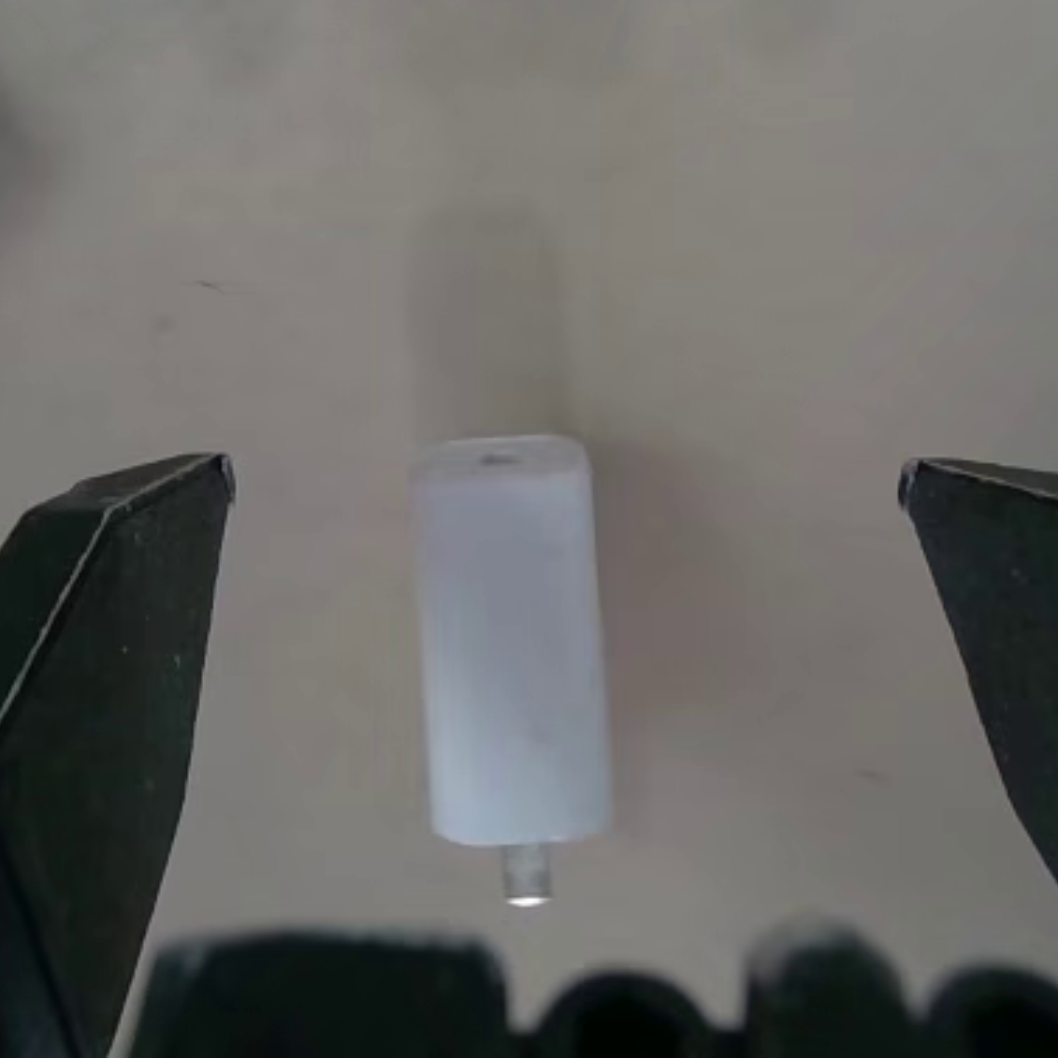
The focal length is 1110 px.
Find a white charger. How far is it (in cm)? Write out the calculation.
Location: (514, 674)
Edges: (423, 676), (605, 665)
Size in pixels = √((605 - 423)² + (676 - 665)²) = 182 px
Real size ≈ 2.2 cm
Depth = focal length · real size / size in pixels = 1110 · 2.2 / 182 = 13.4 cm
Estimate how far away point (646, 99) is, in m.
0.16
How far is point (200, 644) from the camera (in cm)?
9.6
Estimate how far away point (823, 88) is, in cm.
16.0
